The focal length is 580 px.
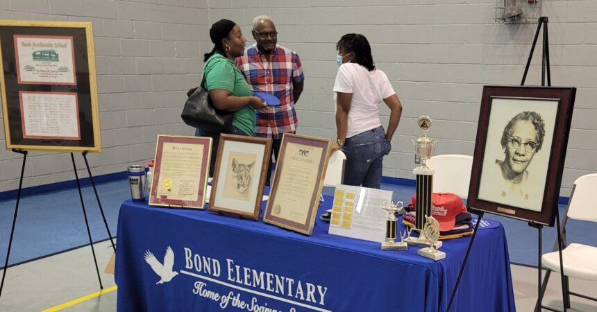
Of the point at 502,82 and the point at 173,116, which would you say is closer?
the point at 502,82

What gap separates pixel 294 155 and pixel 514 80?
3.40 metres

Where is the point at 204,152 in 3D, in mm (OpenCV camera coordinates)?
(-390, -13, 2395)

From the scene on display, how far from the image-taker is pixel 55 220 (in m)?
4.52

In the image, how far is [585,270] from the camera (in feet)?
7.47

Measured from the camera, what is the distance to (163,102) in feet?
21.1

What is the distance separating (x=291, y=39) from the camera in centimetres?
609

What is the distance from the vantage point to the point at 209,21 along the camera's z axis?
6.74 meters

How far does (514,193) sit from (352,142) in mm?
1563

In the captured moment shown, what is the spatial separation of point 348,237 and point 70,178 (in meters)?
4.44

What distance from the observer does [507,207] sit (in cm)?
171

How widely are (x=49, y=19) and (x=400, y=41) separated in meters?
3.25

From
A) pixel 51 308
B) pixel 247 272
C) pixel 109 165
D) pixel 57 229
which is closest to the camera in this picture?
pixel 247 272

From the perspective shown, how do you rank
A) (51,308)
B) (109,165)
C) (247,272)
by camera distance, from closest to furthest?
(247,272) < (51,308) < (109,165)

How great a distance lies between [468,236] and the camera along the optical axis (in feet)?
6.45

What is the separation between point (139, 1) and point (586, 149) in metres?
4.52

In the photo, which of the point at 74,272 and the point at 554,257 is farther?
the point at 74,272

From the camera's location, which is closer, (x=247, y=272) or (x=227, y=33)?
(x=247, y=272)

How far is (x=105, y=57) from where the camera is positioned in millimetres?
5766

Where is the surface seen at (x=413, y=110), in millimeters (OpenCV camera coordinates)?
(1094, -433, 5496)

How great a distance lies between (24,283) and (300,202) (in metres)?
1.99

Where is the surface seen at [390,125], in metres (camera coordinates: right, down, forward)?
(0.55, -0.18, 3.43)

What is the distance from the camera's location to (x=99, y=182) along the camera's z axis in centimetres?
588
